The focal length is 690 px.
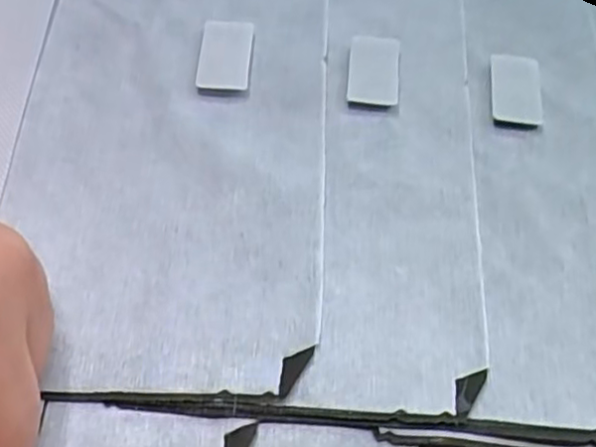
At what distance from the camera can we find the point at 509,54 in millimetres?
271

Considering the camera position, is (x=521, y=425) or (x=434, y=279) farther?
(x=434, y=279)

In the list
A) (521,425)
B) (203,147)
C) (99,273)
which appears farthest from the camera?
(203,147)

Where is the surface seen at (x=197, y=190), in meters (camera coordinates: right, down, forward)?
(-0.033, -0.011, 0.229)

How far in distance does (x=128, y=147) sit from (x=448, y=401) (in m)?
0.132

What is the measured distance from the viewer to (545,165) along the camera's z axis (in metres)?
0.245

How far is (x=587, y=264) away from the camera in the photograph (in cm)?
22.4

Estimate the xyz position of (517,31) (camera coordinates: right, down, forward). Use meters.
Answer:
(0.090, -0.079, 0.282)

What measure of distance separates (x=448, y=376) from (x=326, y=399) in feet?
0.116

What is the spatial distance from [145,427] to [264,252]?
6.1 cm

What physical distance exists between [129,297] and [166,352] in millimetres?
22

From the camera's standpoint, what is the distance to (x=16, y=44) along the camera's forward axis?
1.432 feet

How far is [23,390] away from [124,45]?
13.8cm

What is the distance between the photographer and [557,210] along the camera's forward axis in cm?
23.3

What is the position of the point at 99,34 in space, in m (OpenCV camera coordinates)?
(-0.076, -0.073, 0.266)

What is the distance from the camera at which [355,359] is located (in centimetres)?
19.9

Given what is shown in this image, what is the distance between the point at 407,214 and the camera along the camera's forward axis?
0.227m

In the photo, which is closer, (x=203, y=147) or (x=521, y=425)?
(x=521, y=425)

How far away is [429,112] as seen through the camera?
25.1 centimetres

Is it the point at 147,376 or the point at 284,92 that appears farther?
the point at 284,92

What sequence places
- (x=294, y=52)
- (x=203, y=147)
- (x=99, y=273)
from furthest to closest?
(x=294, y=52) > (x=203, y=147) > (x=99, y=273)

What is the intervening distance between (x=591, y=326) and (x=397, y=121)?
9.5 cm

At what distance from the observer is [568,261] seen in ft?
0.734
